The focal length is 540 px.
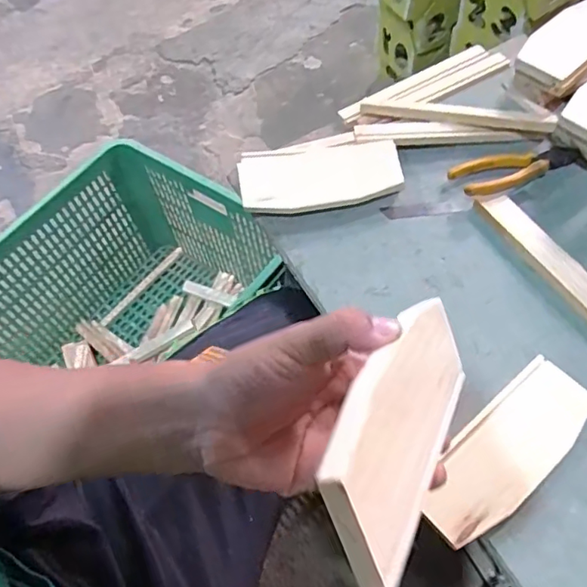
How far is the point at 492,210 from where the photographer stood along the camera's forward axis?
0.580 metres

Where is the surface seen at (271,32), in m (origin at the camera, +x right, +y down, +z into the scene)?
(-0.063, -0.748, 1.547)

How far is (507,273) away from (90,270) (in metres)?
0.805

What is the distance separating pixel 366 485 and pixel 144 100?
4.911ft

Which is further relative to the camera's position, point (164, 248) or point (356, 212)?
point (164, 248)

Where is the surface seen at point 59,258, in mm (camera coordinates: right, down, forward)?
(-425, -63, 980)

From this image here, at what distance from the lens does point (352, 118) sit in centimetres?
67.9

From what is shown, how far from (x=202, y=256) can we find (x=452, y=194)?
627 millimetres

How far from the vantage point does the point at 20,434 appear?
0.319 metres

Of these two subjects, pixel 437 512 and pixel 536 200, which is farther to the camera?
pixel 536 200

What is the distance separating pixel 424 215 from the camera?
60.6cm

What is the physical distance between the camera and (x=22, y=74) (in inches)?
63.26

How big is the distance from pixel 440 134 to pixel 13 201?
1.114 m

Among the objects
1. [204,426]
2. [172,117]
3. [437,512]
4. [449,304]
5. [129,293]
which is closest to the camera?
[204,426]

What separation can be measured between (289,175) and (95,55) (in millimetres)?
1256

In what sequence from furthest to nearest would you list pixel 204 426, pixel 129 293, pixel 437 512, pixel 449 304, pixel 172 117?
pixel 172 117, pixel 129 293, pixel 449 304, pixel 437 512, pixel 204 426

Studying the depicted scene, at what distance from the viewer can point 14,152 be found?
1.397 meters

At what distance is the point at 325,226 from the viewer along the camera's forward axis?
60.6 cm

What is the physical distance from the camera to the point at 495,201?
0.586 meters

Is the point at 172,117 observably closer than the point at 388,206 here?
No

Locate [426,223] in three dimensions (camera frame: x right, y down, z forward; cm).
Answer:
(14.8, -7.7, 59.8)

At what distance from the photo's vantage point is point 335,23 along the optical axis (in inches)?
59.72

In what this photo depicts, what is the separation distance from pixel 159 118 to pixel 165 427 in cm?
129.5
